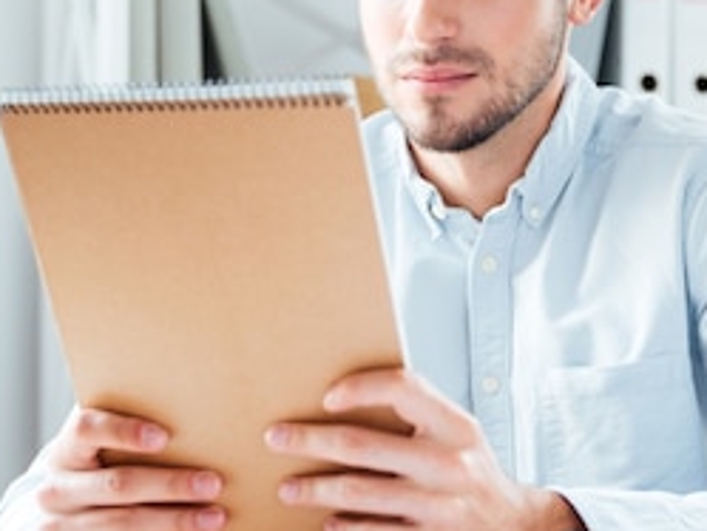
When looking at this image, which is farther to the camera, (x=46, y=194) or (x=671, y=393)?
(x=671, y=393)

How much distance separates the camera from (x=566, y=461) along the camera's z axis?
1650 mm

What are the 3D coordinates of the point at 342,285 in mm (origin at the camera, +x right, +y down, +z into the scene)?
(-6, 10, 1007)

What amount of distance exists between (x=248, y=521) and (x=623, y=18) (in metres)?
1.47

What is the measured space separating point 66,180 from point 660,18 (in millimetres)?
1568

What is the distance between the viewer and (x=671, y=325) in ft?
5.36

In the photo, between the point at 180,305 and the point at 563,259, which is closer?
the point at 180,305

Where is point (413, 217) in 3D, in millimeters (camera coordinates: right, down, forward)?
(54, -44, 1776)

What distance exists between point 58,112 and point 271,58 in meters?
1.63

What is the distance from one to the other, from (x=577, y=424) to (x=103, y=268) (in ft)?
2.29

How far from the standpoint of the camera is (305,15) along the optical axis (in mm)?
2662

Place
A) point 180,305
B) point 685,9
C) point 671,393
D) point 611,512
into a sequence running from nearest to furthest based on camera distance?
point 180,305, point 611,512, point 671,393, point 685,9

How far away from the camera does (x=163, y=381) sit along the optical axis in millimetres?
1074

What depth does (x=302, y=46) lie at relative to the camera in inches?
104

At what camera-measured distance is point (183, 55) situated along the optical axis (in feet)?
7.68

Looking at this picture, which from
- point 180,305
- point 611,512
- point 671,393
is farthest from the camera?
point 671,393

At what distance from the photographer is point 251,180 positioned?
0.99m

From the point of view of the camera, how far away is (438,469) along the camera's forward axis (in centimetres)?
110

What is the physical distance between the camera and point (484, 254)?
1.72 metres

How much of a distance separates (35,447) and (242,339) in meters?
1.55

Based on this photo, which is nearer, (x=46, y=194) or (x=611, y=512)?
(x=46, y=194)

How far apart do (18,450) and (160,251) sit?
1.57m

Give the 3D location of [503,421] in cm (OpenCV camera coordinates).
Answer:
(13, 13, 169)
